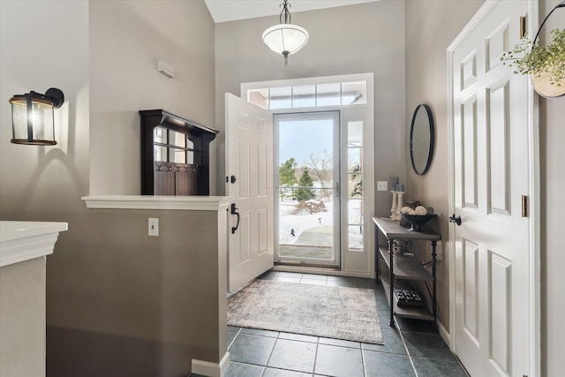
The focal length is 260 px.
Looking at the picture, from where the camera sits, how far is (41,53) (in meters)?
1.96

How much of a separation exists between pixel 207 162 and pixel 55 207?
1573 millimetres

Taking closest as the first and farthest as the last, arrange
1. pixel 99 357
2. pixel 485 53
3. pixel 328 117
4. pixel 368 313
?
1. pixel 485 53
2. pixel 99 357
3. pixel 368 313
4. pixel 328 117

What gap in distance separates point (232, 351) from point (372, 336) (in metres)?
1.06

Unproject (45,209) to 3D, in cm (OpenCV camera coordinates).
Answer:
(-174, 16, 194)

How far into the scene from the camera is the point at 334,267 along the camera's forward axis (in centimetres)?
350

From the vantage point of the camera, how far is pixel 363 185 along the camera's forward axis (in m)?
3.27

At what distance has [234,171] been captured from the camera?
287cm

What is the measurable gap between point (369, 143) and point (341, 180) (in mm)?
570

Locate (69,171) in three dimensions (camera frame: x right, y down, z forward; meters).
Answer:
(-1.53, -0.12, 1.89)

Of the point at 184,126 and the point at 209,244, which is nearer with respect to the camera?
the point at 209,244

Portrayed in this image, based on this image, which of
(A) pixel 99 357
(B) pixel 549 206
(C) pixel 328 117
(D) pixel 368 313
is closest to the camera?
(B) pixel 549 206

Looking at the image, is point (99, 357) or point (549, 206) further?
point (99, 357)

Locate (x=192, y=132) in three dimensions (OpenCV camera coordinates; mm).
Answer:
(-1038, -638, 3025)

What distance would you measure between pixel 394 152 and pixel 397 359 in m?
2.21

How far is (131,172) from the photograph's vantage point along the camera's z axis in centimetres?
223

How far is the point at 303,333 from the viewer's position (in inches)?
82.8

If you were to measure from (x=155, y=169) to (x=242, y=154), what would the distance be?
37.1 inches

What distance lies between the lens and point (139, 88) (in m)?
2.32

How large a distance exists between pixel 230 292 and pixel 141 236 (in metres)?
1.39

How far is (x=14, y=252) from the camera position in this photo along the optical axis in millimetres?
600

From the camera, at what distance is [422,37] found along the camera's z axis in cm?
250

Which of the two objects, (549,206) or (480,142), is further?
(480,142)
